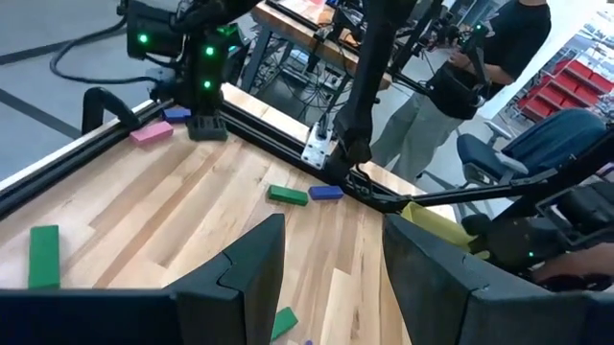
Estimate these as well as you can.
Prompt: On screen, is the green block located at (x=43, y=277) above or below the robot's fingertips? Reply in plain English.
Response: The green block located at (x=43, y=277) appears below the robot's fingertips in the photo.

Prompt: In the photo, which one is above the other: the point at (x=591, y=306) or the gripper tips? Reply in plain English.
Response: In the photo, the gripper tips are above the point at (x=591, y=306).

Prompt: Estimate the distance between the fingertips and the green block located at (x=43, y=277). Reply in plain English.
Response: Measured at the fingertips, my distance to the green block located at (x=43, y=277) is 361 millimeters.

